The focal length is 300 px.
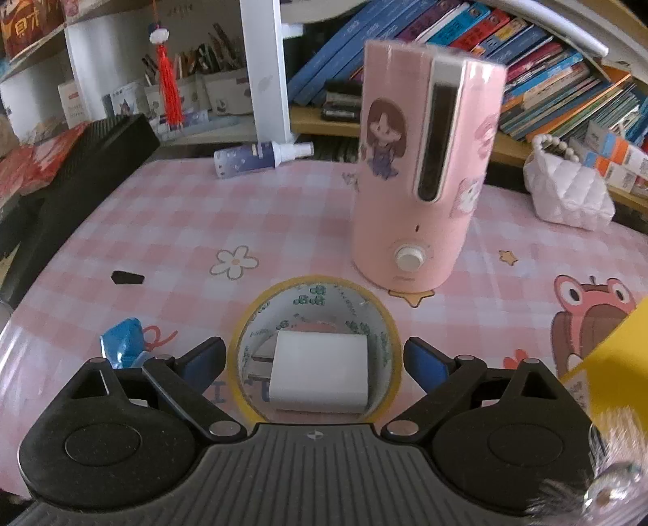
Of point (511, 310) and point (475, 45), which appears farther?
point (475, 45)

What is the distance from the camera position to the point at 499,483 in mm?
36

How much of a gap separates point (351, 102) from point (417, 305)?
27.3 centimetres

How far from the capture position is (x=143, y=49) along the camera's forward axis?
49.2 cm

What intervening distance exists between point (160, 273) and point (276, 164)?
0.608ft

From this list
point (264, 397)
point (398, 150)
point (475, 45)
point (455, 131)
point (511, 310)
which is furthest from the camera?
point (475, 45)

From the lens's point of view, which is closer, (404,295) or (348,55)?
(404,295)

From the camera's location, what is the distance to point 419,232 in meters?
0.170

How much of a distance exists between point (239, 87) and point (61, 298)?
16.90 inches

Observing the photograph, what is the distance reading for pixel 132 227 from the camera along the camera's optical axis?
0.285 m

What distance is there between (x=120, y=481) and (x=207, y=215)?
27.9 cm

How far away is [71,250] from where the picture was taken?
0.268 metres

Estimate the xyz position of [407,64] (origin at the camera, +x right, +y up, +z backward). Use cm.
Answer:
(4.3, 9.3, -11.0)

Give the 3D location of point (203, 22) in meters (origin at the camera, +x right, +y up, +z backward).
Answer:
(-0.233, 0.525, -0.455)

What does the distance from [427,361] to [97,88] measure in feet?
2.295

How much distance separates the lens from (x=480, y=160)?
0.459 feet

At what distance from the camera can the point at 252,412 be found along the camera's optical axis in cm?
11.4

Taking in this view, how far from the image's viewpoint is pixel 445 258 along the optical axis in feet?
0.623

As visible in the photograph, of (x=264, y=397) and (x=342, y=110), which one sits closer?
(x=264, y=397)

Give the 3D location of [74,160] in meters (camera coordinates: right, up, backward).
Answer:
(-0.349, 0.158, -0.321)

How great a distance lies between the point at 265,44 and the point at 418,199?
26.1cm

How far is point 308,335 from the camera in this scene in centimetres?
16.3

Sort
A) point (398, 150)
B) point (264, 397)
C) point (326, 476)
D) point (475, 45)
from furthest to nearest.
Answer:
1. point (475, 45)
2. point (264, 397)
3. point (398, 150)
4. point (326, 476)
